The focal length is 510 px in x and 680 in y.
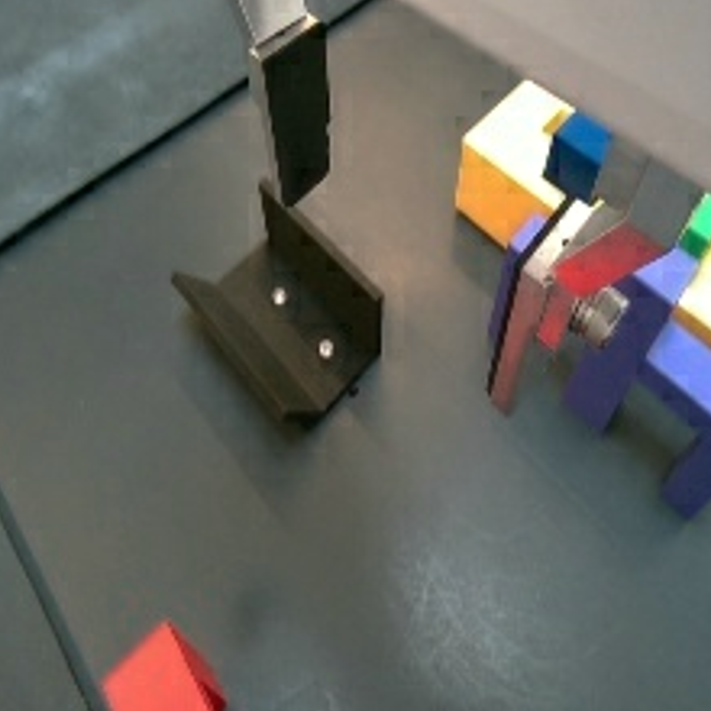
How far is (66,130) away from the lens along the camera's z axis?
43.1 cm

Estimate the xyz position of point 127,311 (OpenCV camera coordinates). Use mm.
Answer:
(-172, -24, 384)

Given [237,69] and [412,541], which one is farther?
[237,69]

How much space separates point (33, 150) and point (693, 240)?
48.9 cm

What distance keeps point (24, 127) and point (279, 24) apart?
36.7 centimetres

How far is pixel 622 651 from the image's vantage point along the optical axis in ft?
0.88

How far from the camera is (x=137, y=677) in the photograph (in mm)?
208

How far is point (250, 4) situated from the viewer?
0.15 m

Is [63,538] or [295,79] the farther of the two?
[63,538]

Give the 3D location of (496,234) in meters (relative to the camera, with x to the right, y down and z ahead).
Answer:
(0.111, -0.072, 0.398)

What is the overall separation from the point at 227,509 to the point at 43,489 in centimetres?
12.0

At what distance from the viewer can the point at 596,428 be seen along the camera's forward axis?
325mm

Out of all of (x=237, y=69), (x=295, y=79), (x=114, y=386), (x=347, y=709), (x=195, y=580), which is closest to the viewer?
(x=295, y=79)

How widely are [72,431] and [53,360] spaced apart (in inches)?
2.07

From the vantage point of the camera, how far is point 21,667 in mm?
266

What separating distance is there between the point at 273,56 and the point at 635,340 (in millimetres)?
224

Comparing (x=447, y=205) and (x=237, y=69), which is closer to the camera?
(x=447, y=205)

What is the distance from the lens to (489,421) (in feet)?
1.10

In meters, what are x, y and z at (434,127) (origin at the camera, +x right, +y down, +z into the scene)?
(0.074, -0.159, 0.473)

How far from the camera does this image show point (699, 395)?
260mm

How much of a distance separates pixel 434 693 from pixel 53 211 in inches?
16.21

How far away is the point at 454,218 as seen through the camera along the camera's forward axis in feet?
1.38

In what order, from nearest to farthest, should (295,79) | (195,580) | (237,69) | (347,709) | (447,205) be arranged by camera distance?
(295,79)
(347,709)
(195,580)
(447,205)
(237,69)
